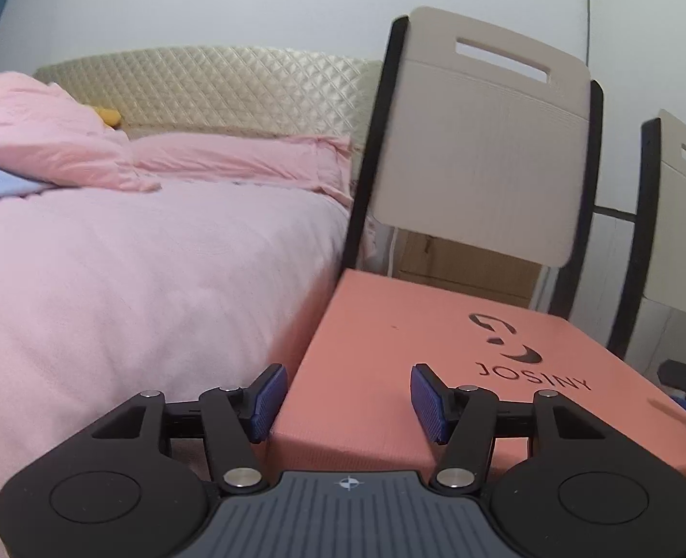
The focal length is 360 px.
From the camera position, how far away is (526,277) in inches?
35.71

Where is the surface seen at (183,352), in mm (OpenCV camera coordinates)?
(-65, 30, 136)

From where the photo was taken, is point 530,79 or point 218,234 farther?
point 530,79

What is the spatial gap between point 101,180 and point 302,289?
0.40 metres

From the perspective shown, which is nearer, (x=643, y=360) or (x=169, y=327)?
(x=169, y=327)

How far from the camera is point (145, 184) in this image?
0.51 m

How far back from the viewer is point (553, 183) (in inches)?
16.67

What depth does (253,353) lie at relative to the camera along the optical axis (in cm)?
18.2

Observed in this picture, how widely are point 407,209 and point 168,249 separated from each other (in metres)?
0.32

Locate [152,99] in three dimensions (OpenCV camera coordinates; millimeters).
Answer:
(-729, -686, 1121)

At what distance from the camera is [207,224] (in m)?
0.28

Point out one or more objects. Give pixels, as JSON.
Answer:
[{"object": "salmon-pink JOSINY box", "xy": [432, 359]}]

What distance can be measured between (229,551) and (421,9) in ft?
1.89

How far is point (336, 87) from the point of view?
1121mm

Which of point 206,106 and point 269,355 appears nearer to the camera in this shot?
point 269,355

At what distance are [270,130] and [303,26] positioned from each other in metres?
0.46

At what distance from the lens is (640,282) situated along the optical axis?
0.42m

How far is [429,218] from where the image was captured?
45.0 centimetres
